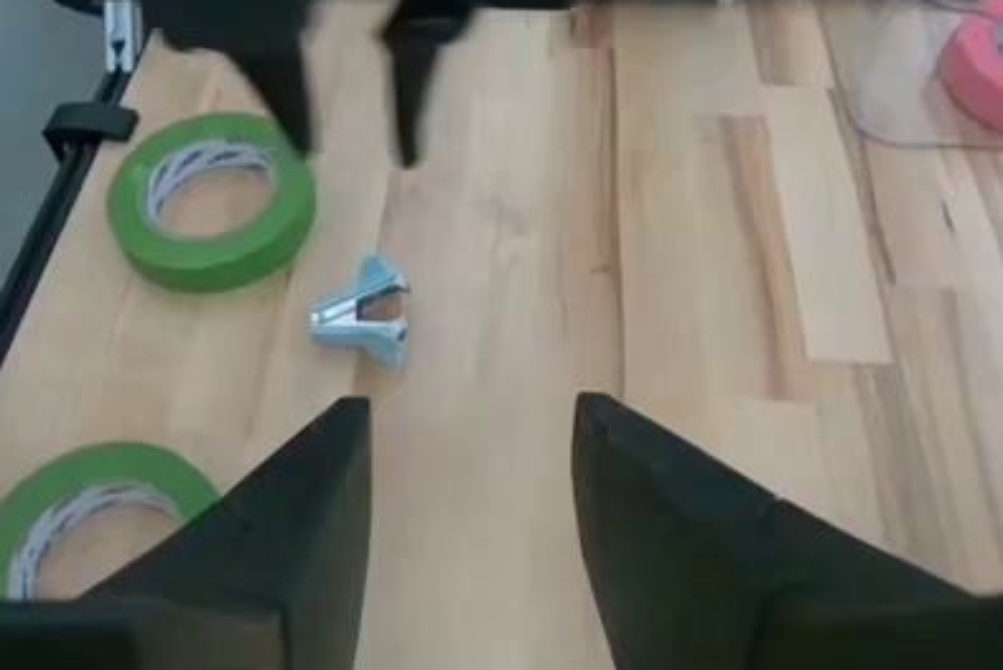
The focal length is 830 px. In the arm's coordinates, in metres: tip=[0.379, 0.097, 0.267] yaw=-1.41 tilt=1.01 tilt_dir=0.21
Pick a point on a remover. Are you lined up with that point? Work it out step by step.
Remover: at (355, 306)
Where the gripper would land if lowered vertically: below the picture
Gap right in the picture ~ -0.055 m
Gap up in the picture ~ 0.205 m
Picture right, in the arm's axes = (cos(yaw), sin(yaw)) = (cos(-1.41), sin(-1.41)) = (0.160, -0.987)
Picture up, in the arm's axes = (-sin(yaw), cos(yaw)) = (0.987, 0.160)
Move = gap right * picture right + gap up * picture up = -0.055 * (0.160, -0.987) + 0.205 * (0.987, 0.160) = (0.194, 0.087) m
New position = tip + move = (0.379, 0.097) + (0.194, 0.087) = (0.573, 0.184) m
Length of the move = sqrt(0.194**2 + 0.087**2) = 0.213 m
Lined up (within 0.02 m)? 0.213 >= 0.02, so no
